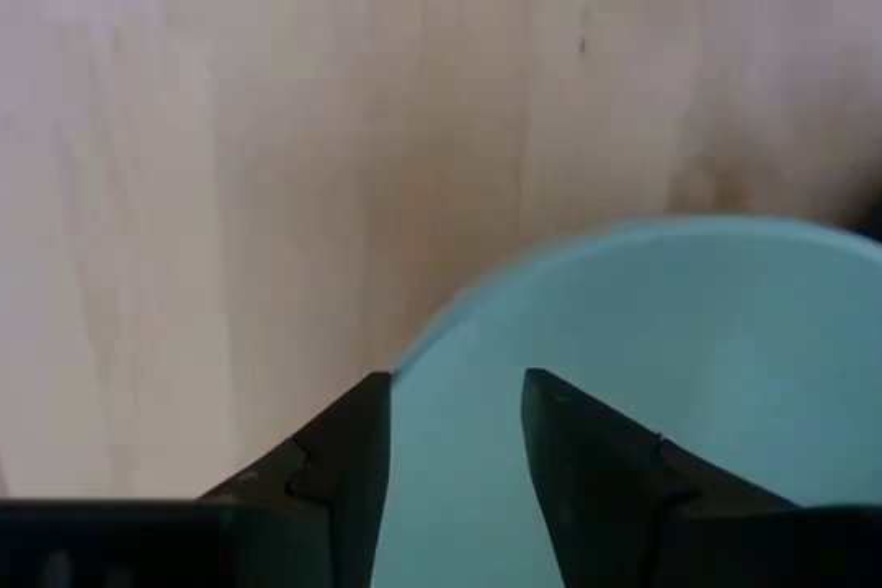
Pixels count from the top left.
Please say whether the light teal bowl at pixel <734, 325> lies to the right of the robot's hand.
Yep
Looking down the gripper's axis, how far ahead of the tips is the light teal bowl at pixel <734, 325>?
Roughly 3.2 cm
